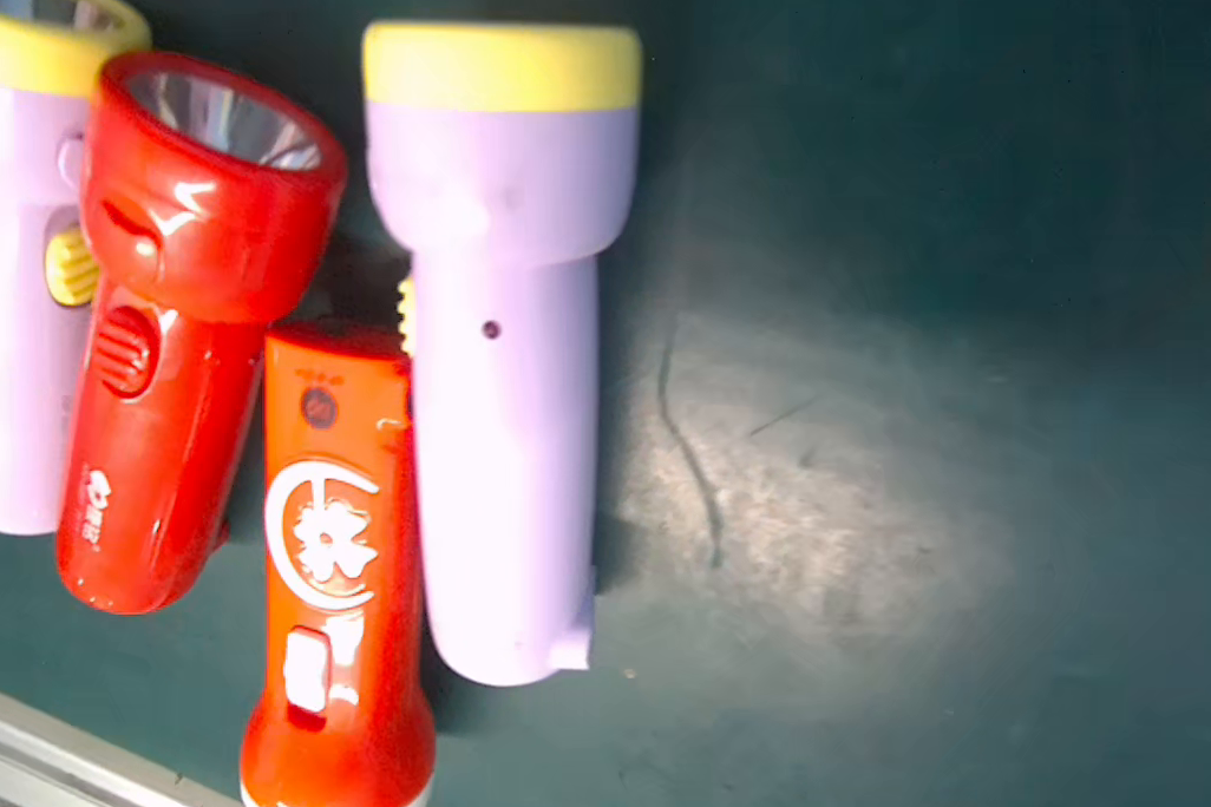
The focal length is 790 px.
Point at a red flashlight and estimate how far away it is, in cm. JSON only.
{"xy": [211, 190], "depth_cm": 14.1}
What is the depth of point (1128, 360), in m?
0.146
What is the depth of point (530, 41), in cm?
11.9
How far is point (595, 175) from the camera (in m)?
0.130
